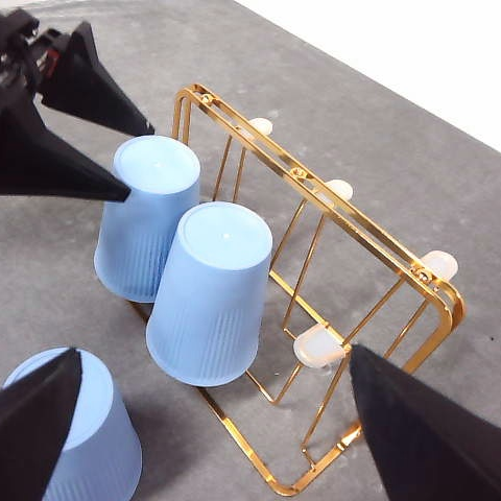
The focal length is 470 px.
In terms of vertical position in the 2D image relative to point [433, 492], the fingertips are further up.
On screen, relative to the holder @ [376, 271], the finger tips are lower.
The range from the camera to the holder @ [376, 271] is 467 mm.
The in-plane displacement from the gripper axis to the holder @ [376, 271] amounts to 158 mm right and 118 mm down.
